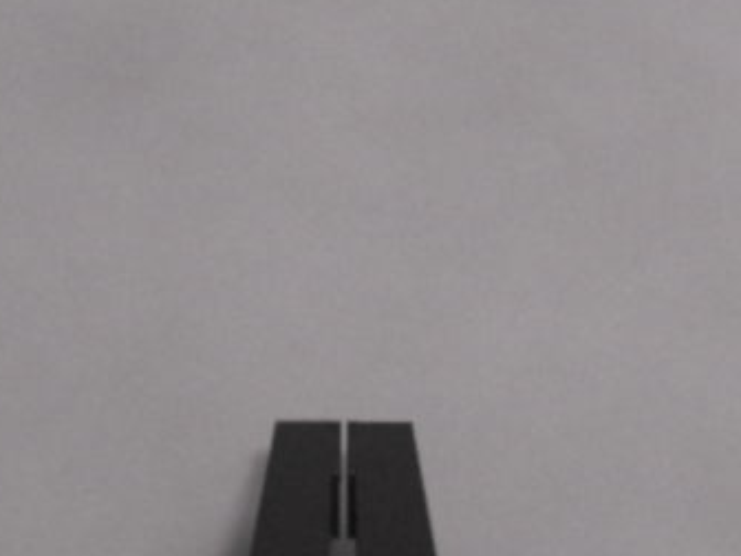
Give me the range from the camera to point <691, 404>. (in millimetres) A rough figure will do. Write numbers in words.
One hundred seventy millimetres.

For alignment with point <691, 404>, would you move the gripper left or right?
Right.

